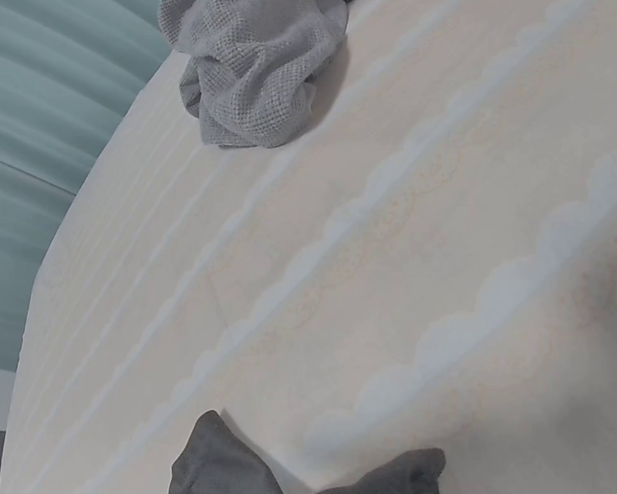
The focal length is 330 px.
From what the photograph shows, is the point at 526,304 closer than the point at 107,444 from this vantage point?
Yes

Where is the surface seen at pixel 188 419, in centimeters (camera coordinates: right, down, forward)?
(-7.0, 10.0, 16.6)

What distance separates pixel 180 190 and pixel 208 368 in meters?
0.204

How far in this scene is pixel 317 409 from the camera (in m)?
0.125

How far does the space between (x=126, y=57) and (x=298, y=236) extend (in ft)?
4.685

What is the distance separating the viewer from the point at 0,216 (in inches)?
48.54

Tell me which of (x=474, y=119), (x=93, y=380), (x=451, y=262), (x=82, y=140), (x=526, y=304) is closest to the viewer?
(x=526, y=304)

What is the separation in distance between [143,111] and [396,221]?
2.611 ft

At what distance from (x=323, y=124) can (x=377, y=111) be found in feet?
0.125

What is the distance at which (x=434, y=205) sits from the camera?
0.140 meters

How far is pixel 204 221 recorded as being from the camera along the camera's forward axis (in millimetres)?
253

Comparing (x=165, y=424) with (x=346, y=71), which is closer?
(x=165, y=424)

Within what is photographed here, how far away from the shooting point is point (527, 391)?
0.087 meters

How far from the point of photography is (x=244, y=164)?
0.830 ft

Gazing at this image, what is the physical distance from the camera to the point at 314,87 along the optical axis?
0.246 metres

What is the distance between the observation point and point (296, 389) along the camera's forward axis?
13.5 centimetres

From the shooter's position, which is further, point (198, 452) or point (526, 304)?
point (198, 452)

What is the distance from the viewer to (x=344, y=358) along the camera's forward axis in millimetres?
129

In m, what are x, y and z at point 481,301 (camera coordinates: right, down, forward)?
(0.061, 0.016, 0.110)

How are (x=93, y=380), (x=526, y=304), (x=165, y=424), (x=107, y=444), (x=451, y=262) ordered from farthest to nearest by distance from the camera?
(x=93, y=380), (x=107, y=444), (x=165, y=424), (x=451, y=262), (x=526, y=304)

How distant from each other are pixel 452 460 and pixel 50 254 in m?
1.429

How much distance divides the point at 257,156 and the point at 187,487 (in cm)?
22.4

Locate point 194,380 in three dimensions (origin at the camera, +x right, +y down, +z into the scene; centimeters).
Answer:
(-6.9, 7.9, 17.8)
